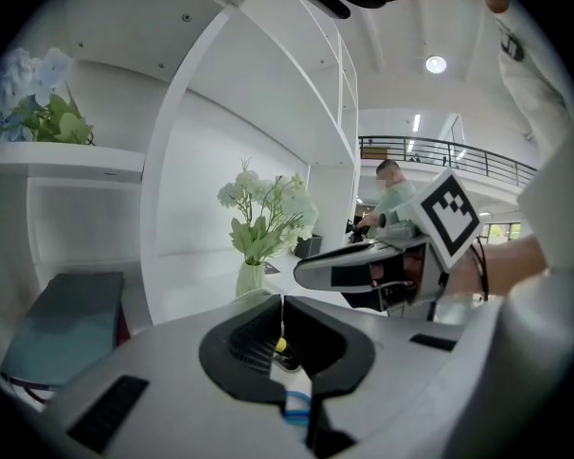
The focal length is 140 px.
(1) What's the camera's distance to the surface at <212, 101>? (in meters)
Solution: 0.280 meters.
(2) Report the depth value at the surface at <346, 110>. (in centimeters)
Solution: 59.2 centimeters.
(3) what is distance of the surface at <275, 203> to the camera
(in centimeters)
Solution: 19.2 centimeters.
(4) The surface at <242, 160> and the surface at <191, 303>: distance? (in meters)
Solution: 0.425 meters.
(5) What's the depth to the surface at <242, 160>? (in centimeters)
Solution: 41.8 centimeters.
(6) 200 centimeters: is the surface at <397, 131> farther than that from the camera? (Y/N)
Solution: Y.
